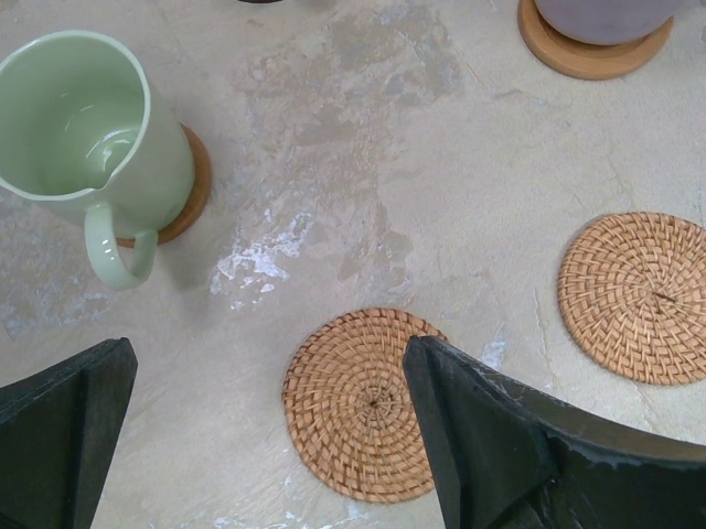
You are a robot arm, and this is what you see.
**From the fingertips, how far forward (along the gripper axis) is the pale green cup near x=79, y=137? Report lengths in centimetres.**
~16.8 centimetres

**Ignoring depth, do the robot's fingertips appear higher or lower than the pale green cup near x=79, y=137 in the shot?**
Lower

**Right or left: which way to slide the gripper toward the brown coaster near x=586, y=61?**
Right

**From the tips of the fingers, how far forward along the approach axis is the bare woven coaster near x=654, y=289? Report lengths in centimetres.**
~8.6 centimetres

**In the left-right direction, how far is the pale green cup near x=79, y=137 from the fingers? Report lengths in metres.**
0.122 metres left

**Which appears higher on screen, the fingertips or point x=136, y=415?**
The fingertips

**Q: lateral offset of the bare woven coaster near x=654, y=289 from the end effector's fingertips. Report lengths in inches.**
8.2 inches right

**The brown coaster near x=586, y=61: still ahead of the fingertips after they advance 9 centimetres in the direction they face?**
Yes

